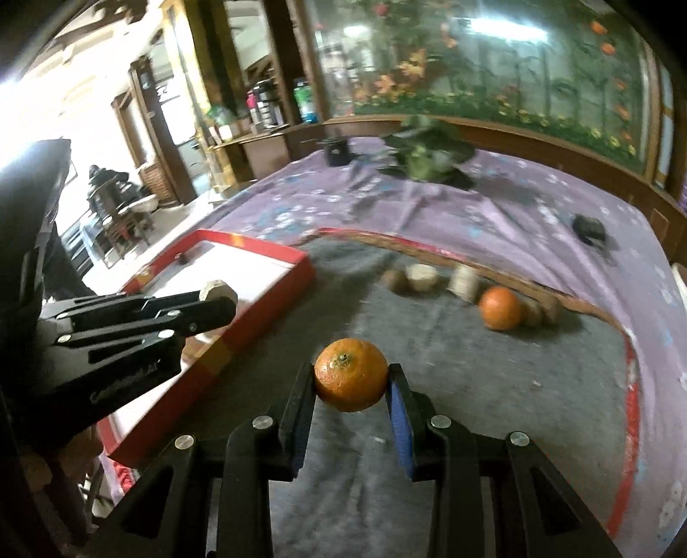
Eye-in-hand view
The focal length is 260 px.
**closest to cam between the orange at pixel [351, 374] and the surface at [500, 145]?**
The orange at pixel [351, 374].

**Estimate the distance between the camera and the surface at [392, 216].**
~337 mm.

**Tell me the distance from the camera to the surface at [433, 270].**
~224 mm.

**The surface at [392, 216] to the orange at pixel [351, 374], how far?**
~281 mm.

